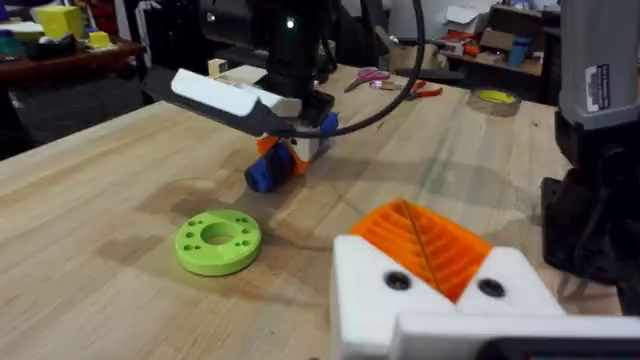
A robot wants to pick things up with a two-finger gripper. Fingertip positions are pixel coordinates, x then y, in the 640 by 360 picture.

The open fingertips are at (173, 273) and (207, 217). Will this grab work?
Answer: Yes

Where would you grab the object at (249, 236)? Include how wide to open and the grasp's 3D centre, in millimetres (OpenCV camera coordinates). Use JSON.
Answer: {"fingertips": [[199, 292], [223, 242]], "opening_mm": 70, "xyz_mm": [-106, 82, 369]}

